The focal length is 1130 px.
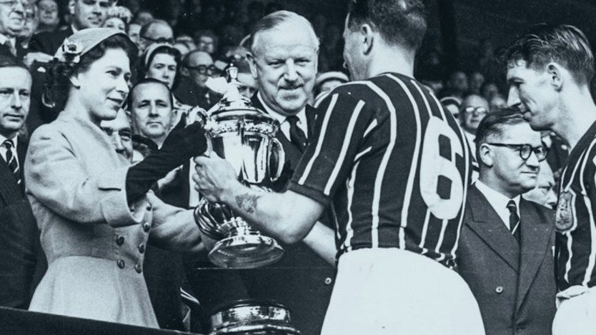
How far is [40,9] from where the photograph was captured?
729 centimetres

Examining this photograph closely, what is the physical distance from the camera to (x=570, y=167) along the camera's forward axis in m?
3.31

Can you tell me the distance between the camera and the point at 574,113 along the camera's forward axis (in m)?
3.36

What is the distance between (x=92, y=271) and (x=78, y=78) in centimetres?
65

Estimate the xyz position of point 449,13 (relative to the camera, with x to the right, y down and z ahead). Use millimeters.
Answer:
(1653, -1688, 12393)

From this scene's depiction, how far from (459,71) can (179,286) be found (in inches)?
260

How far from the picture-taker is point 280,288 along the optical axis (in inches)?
171

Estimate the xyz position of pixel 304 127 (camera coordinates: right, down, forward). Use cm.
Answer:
(2, -16, 457)

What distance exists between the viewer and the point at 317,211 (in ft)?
9.36

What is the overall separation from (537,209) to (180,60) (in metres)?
2.63

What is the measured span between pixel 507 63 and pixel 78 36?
1409mm

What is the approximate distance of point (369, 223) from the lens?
9.21 ft

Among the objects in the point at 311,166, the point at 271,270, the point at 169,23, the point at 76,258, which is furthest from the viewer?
the point at 169,23

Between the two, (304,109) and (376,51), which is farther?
(304,109)

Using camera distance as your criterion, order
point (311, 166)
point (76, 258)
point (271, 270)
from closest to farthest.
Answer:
point (311, 166)
point (76, 258)
point (271, 270)

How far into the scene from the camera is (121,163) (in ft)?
12.4

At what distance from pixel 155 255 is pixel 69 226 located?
976mm

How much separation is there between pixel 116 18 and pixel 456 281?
180 inches

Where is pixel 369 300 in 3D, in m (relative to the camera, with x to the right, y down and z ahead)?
(0.17, 0.32, 2.70)

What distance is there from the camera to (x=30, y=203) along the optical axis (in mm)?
3594

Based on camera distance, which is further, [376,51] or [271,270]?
[271,270]

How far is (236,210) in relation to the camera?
118 inches

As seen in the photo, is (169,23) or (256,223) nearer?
(256,223)
